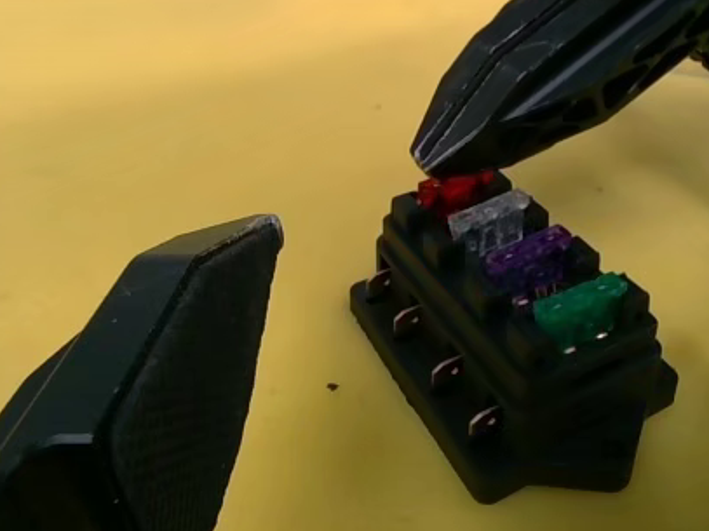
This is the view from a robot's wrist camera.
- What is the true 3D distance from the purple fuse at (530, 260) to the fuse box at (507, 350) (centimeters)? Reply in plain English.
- The actual distance between the purple fuse at (530, 260) and the fuse box at (507, 350) is close to 2 cm.
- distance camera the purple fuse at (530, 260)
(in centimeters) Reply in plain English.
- The distance from the camera to the purple fuse at (530, 260) is 14 cm.
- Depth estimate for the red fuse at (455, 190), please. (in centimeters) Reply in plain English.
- Along the camera's viewing axis, the red fuse at (455, 190) is 16 cm out.
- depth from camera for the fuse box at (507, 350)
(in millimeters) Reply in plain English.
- In this image, the depth of the fuse box at (507, 350) is roughly 132 mm.
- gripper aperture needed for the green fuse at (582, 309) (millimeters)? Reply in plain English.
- Edge to edge, the green fuse at (582, 309) spans 11 mm.
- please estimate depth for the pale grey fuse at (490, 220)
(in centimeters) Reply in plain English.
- The z-distance from the camera to the pale grey fuse at (490, 220) is 15 cm.
